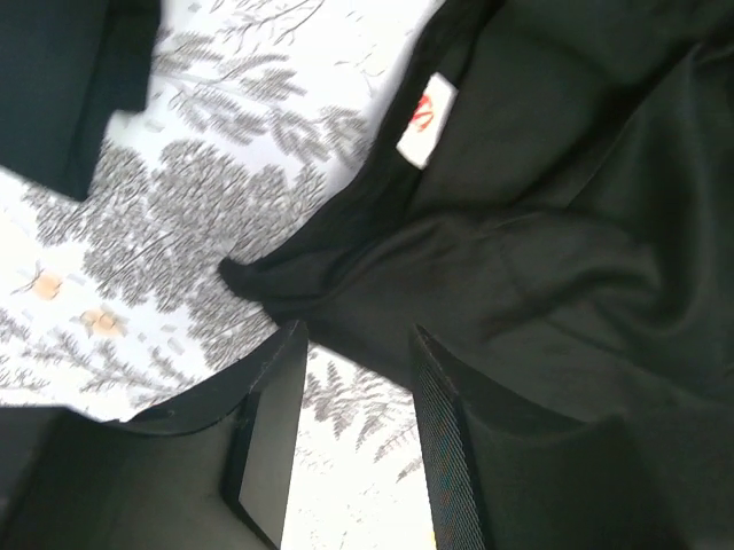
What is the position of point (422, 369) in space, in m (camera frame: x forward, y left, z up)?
(0.110, -0.016, -0.022)

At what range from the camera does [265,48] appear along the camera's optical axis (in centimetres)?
16.8

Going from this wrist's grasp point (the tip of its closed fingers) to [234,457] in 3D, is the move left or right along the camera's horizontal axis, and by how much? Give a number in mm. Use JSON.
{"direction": "left", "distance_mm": 17}

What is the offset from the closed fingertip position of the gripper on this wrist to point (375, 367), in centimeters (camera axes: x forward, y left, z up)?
(6.2, -1.0, -2.3)

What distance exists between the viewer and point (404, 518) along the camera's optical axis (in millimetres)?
254

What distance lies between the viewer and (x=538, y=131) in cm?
17.3

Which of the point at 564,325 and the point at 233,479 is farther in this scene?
the point at 564,325

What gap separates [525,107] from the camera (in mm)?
171

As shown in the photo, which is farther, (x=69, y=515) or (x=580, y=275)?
(x=580, y=275)

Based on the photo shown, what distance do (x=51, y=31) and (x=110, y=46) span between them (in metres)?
0.017

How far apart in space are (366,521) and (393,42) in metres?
0.244

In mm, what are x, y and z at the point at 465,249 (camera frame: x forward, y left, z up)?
(186, -44, 12)

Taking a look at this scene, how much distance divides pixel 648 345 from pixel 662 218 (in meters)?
0.056

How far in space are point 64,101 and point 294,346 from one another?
4.72 inches

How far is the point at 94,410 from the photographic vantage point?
0.746ft

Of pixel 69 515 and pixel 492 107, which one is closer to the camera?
pixel 69 515

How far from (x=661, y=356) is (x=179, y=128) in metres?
0.228

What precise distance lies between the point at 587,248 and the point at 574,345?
44mm

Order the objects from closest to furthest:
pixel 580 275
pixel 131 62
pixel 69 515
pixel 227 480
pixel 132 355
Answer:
pixel 69 515
pixel 227 480
pixel 131 62
pixel 580 275
pixel 132 355

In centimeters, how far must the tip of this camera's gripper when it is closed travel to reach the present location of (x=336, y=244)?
5.3

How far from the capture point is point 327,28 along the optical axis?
0.166 m

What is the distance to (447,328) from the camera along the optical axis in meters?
0.196

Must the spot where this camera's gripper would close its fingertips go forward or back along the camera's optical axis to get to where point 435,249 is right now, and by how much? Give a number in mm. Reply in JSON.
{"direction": "forward", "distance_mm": 37}

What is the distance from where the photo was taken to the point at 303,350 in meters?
0.140

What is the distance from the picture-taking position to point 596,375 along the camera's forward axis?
8.01 inches

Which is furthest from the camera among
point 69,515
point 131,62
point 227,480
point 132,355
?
point 132,355

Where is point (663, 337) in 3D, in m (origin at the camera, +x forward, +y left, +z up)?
(0.193, -0.133, -0.025)
